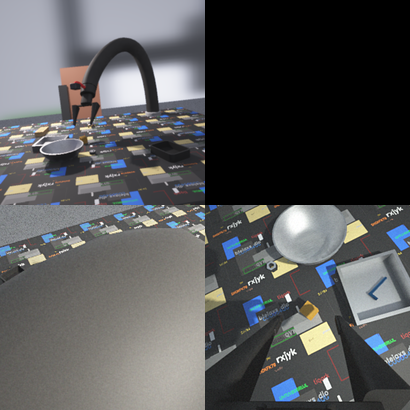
which is deeper the nut at (270,265) or the block at (309,310)
nut

which is deeper the bowl at (309,233) or point (366,303)
bowl at (309,233)

which is deeper point (375,206) or the hex key at (376,288)
point (375,206)

How far is the tray at (386,293) from me, looking through this camera (centimetres)? Digits only.
19.5

Tell me the distance from the viewpoint to point (320,392). (in centimetres) Digits only.
18.4

Tell me how far it is between the bowl at (309,233) and point (286,347). (in centimetres) Digits only.
25.0

